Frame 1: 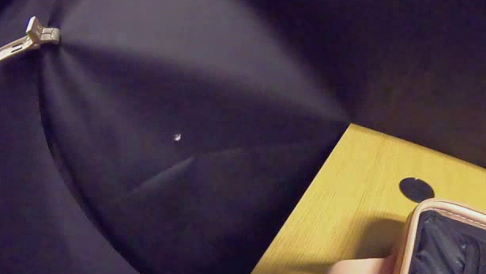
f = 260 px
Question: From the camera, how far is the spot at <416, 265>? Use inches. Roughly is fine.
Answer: Maybe 4 inches.

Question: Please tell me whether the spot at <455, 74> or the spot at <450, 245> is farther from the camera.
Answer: That would be the spot at <455, 74>.

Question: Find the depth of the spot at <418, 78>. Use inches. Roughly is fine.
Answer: It's roughly 9 inches from the lens.

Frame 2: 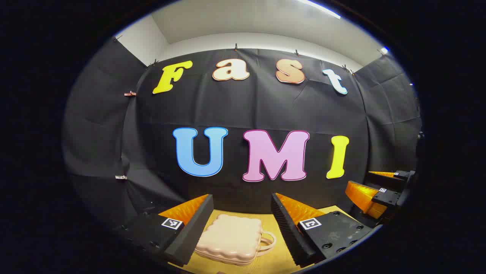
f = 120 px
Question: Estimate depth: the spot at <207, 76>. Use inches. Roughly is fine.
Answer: Around 24 inches.

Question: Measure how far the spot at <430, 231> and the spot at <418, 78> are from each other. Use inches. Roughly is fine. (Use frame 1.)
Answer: It's about 8 inches.

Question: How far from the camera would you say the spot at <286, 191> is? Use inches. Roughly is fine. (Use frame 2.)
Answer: Somewhere near 23 inches.

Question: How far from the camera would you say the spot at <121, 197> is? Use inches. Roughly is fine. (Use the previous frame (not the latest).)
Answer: It's roughly 12 inches from the lens.

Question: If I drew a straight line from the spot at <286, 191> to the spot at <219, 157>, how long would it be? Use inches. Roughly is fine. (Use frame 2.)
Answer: Close to 17 inches.

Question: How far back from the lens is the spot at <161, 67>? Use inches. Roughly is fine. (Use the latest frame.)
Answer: Depth: 24 inches.

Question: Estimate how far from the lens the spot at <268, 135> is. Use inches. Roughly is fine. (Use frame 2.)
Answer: About 23 inches from the camera.

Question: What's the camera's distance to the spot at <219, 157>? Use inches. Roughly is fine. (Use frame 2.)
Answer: Its depth is about 24 inches.

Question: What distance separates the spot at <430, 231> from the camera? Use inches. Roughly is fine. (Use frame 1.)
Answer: About 5 inches from the camera.

